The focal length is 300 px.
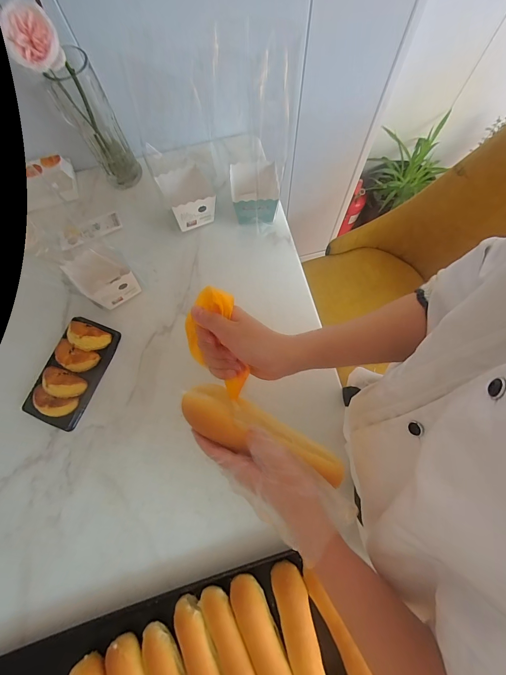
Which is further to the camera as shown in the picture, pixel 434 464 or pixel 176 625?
pixel 176 625

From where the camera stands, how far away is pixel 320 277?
2.949ft

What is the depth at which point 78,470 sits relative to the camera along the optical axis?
51.8cm

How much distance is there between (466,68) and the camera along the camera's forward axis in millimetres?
866

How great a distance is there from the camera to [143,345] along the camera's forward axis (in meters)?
0.582

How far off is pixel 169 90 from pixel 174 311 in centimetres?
39.2

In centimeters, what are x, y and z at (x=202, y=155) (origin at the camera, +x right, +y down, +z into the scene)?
(-9.5, -34.3, 57.6)

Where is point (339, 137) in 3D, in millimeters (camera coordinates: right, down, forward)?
(268, -619, 943)

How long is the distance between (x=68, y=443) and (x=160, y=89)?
645mm

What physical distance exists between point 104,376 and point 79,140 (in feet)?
1.625

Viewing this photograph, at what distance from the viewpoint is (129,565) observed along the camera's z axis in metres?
0.476

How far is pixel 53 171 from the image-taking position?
2.025 feet

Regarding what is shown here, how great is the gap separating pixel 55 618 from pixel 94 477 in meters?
0.188

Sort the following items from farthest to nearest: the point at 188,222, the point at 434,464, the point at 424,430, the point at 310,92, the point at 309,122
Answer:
the point at 309,122 → the point at 310,92 → the point at 188,222 → the point at 424,430 → the point at 434,464

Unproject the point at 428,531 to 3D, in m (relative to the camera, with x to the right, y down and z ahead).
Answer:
(0.117, 0.128, 0.202)

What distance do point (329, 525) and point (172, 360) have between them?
0.397 metres

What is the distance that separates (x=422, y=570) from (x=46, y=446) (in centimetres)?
57.1

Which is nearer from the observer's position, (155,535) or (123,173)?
(155,535)

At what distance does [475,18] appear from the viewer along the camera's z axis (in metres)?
0.713

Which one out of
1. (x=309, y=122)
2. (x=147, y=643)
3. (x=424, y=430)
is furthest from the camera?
(x=309, y=122)

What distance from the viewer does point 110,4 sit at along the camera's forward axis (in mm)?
438

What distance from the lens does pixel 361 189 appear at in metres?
1.155
